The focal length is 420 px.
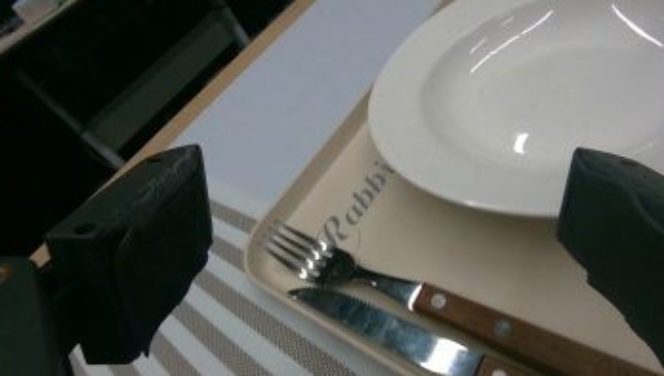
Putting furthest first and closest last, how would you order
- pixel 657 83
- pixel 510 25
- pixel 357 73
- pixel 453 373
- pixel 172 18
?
1. pixel 172 18
2. pixel 357 73
3. pixel 510 25
4. pixel 657 83
5. pixel 453 373

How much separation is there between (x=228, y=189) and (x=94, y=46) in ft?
5.107

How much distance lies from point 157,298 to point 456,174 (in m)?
0.147

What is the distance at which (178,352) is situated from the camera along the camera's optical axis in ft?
0.792

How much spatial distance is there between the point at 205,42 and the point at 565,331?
1.918 m

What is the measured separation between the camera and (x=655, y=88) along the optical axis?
207 millimetres

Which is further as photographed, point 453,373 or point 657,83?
point 657,83

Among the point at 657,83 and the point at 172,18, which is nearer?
the point at 657,83

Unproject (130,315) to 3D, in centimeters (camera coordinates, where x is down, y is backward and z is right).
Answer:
(2.1, -7.0, -3.3)

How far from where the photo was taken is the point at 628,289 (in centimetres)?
7.6

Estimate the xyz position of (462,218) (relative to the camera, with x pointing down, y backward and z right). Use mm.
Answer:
(16, -210, 67)

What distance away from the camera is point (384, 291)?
19.1 centimetres

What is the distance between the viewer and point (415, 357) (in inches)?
6.72

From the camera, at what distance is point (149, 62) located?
1705 millimetres

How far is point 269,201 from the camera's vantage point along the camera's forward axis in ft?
0.972

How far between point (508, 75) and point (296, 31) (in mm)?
294

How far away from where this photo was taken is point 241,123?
39.7cm

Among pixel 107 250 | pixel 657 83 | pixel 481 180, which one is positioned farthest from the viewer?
pixel 657 83

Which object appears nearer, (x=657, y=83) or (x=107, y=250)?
(x=107, y=250)

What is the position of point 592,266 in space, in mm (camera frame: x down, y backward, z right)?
(17, -86, 56)

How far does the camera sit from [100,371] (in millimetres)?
259

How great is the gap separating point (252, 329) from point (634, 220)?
19.7 cm

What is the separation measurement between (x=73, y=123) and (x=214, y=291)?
4.960ft
